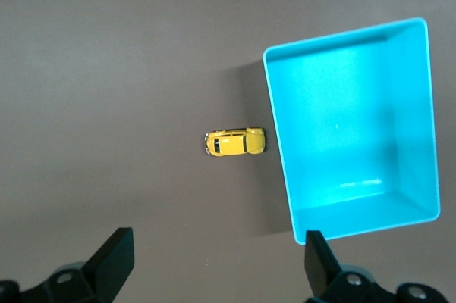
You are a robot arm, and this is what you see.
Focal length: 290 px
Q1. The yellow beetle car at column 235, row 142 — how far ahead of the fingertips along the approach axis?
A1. 14.3 inches.

